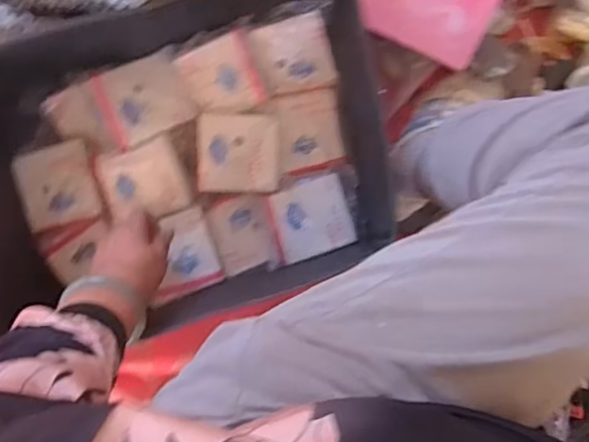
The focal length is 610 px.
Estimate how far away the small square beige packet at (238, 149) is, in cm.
68.7
